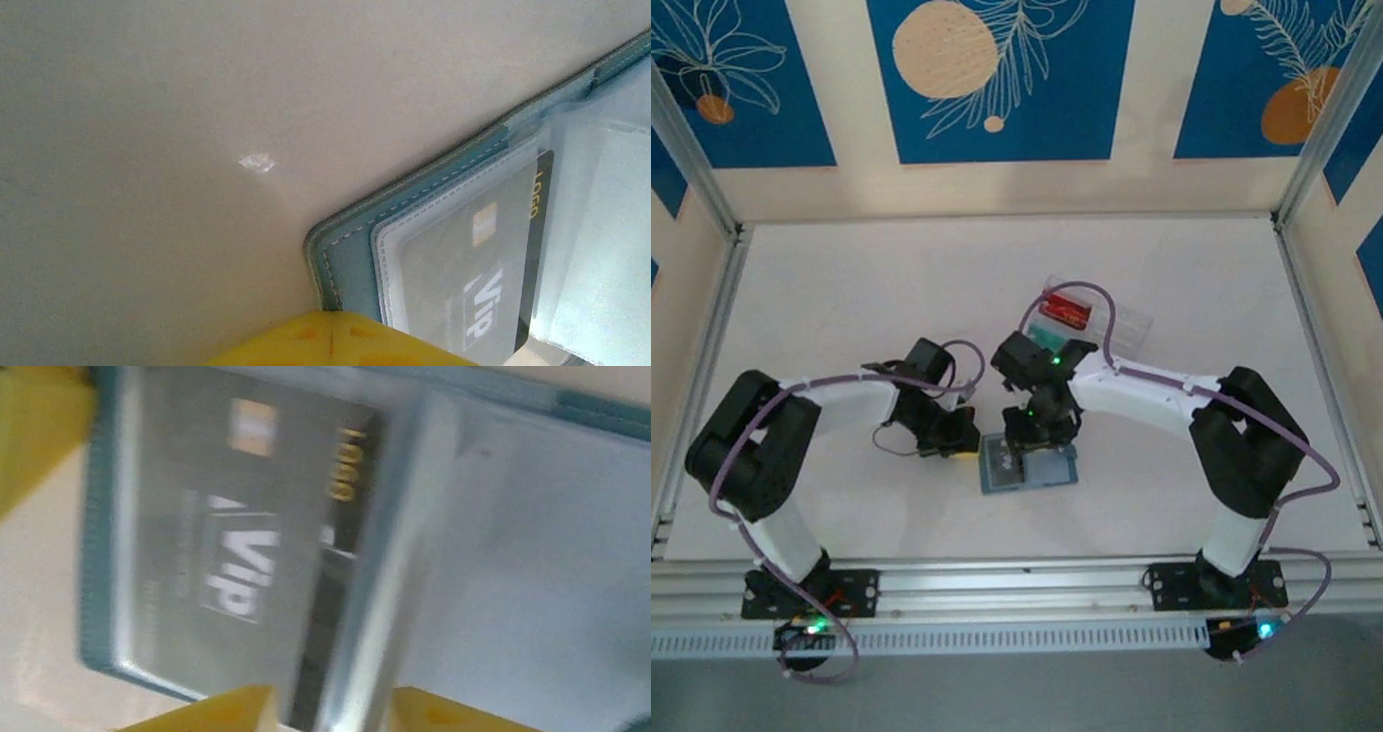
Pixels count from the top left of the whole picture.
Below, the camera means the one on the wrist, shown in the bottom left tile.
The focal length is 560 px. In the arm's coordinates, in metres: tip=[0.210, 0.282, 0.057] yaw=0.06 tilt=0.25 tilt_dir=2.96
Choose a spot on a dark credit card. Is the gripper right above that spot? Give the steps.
Dark credit card: at (243, 570)
Where the gripper would land: (373, 591)
Error right in the picture ≈ -0.034 m
Error up in the picture ≈ -0.001 m
Picture right, in the arm's axes = (cos(yaw), sin(yaw)) = (cos(0.06), sin(0.06)) = (0.998, 0.060)
Picture up, in the arm's axes = (-sin(yaw), cos(yaw)) = (-0.060, 0.998)
Move = error right × picture right + error up × picture up = -0.034 × (0.998, 0.060) + (-0.001) × (-0.060, 0.998) = (-0.034, -0.003) m
Target = tip + move = (0.210, 0.282) + (-0.034, -0.003) = (0.176, 0.279) m
Distance to move = √((-0.034)² + (-0.003)²) = 0.034 m
Lined up (within 0.02 m)? 0.034 ≥ 0.02, so no
